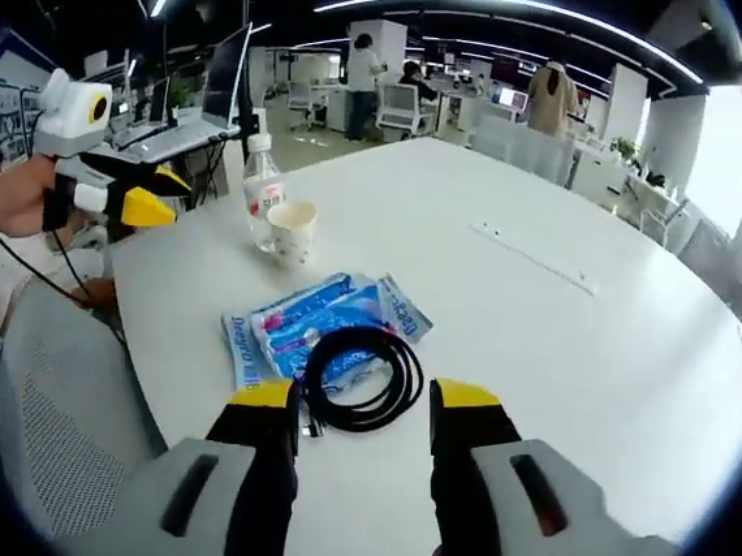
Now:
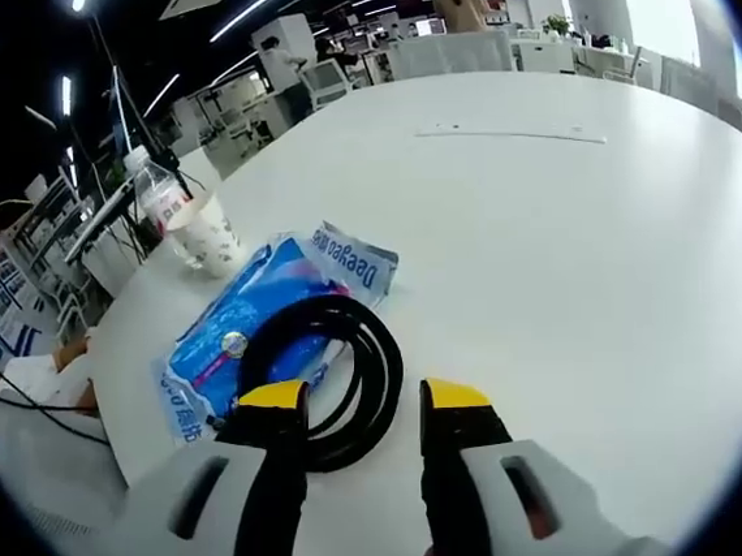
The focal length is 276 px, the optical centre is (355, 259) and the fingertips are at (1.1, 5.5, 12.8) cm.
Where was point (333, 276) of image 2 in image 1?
[390, 320]
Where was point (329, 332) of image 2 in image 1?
[376, 353]
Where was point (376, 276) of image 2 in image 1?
[415, 331]
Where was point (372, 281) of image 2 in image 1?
[411, 333]
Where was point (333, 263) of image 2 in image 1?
[391, 311]
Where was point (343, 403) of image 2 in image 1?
[378, 396]
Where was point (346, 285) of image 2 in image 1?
[396, 328]
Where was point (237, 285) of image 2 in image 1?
[319, 295]
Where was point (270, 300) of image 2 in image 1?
[345, 317]
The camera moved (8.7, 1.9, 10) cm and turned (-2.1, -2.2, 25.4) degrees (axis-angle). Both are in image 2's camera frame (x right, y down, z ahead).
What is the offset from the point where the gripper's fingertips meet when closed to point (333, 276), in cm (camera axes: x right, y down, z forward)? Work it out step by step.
In image 1: (390, 320)
Lens distortion: small
Corrected for the turn = (390, 320) rotated by (2.1, 2.2, -25.4) degrees = (421, 287)
Parallax in x = 421 - 333 = 88 px
Pixels from centre = 421 - 355 = 66 px
Depth = (focal length * move right - pixels from centre * move ahead) / parallax = (276 * 8.7 - 66 * 10) / 88 = (2401.2 - 660) / 88 = 1741.2 / 88 = 19.8 cm
Right of the camera = (x - centre x) * depth / focal length = (333 - 355) * 19.8 / 276 = -1.6 cm
Down from the camera = (y - centre y) * depth / focal length = (276 - 259) * 19.8 / 276 = 1.2 cm
From the fingertips = (right, down, depth) - fingertips = (-1.6, 1.2, 19.8) - (1.1, 5.5, 12.8) = (-2.7, -4.3, 7.0) cm
Between the fingers? no
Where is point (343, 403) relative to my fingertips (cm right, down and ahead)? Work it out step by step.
In image 1: (378, 396)
Lens distortion: too large to triangulate
Estimated depth ≈ 13.8 cm
Right of the camera ≈ -0.7 cm
Down from the camera ≈ 8.0 cm
From the fingertips = (right, down, depth) - fingertips = (-0.7, 8.0, 13.8) - (1.1, 5.5, 12.8) = (-1.8, 2.5, 1.0) cm
Between the fingers? no
